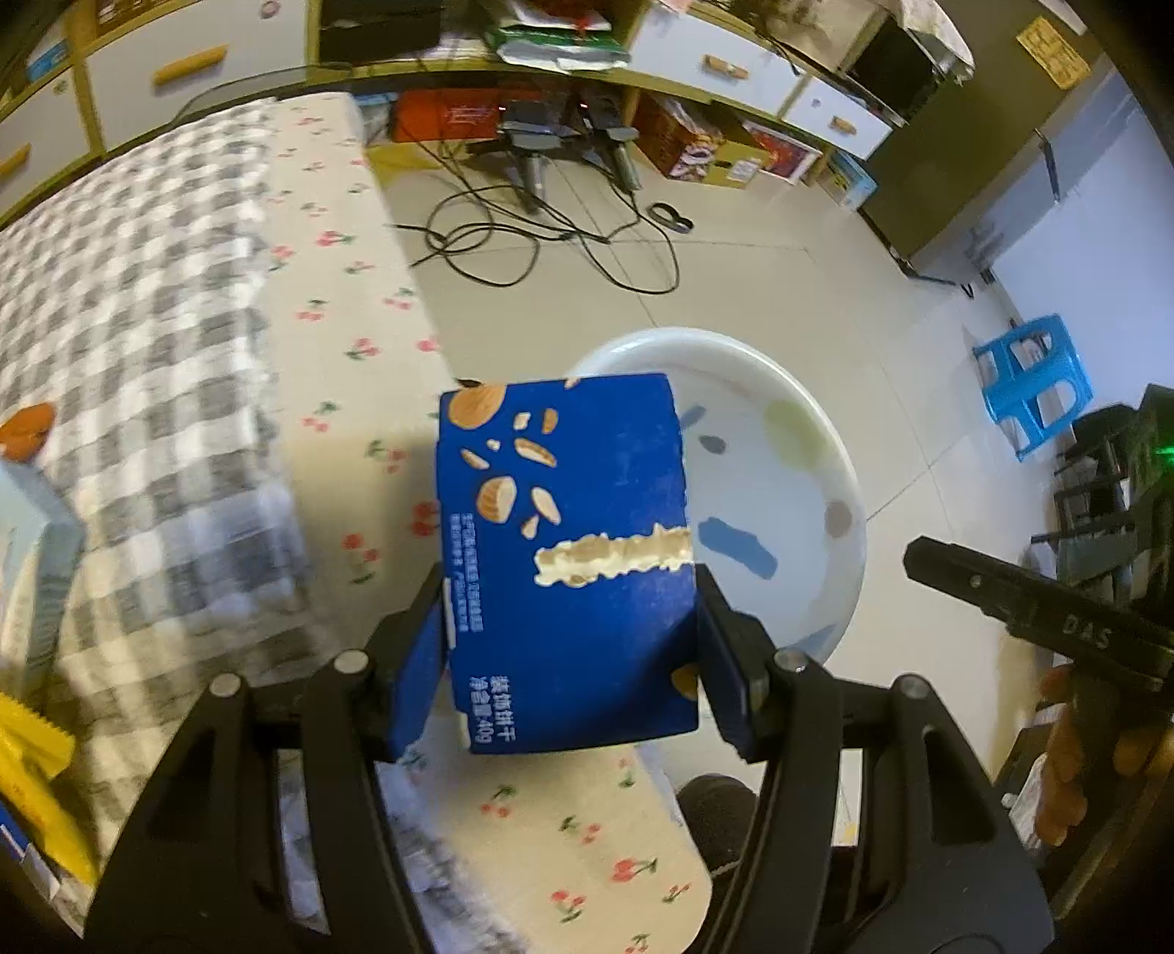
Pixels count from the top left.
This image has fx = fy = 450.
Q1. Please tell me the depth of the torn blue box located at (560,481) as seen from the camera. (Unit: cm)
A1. Around 10.1 cm.

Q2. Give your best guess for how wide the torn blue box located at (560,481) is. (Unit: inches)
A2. Approximately 2.2 in.

